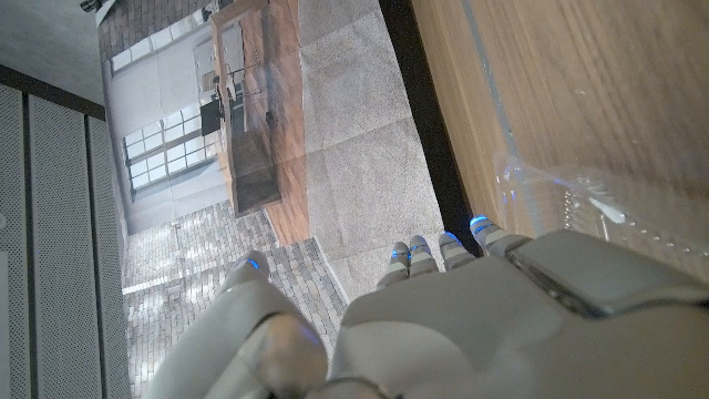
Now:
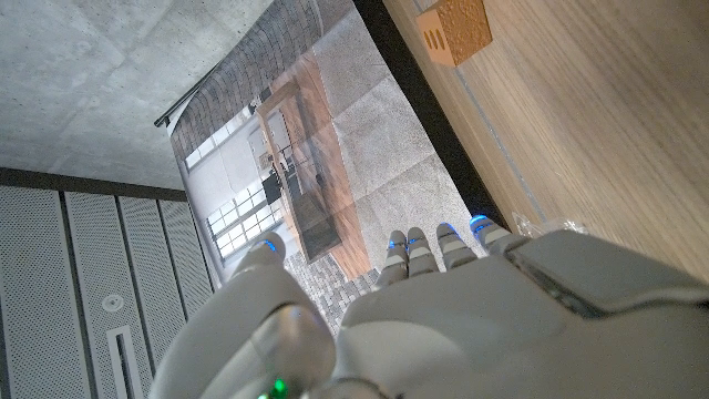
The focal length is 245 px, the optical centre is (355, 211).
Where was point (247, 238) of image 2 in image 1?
[168, 172]
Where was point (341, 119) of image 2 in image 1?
[311, 50]
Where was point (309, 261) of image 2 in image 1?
[238, 213]
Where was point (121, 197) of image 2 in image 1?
[30, 95]
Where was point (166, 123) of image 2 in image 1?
[96, 8]
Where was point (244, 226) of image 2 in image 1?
[167, 156]
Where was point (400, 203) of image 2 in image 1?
[359, 166]
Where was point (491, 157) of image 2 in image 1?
[474, 118]
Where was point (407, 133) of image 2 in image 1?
[383, 85]
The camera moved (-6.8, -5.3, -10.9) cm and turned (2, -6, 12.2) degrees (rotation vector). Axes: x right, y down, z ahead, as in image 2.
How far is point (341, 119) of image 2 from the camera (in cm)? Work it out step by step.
Same point in image 1: (311, 50)
Lens distortion: small, but non-square pixels can throw off triangulation
Depth by eye ≈ 68.2 cm
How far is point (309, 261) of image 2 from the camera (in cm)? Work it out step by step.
Same point in image 1: (238, 213)
Lens distortion: small
Corrected for the turn = (238, 213) rotated by (-2, 6, -12.2) degrees = (271, 242)
Shift in x = 271 - 309 = -38 px
Pixels from centre = 271 - 355 = -84 px
Depth = (focal length * move right - pixels from centre * move ahead) / shift = (245 * (-6.8) - (-84) * (-10.9)) / (-38) = (-1666 - 915.6) / (-38) = -2581.6 / (-38) = 67.9 cm
